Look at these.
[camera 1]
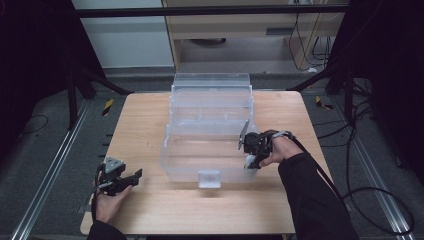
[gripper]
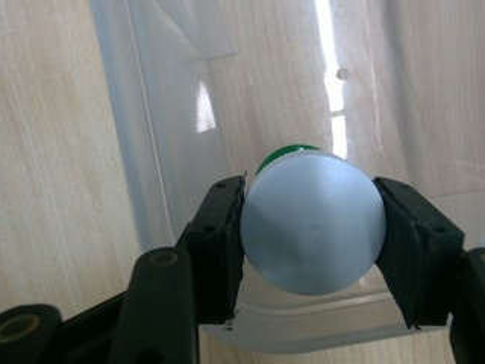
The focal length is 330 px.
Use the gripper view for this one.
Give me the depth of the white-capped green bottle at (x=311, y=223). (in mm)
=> 81 mm
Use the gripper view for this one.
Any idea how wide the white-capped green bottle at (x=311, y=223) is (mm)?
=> 37 mm
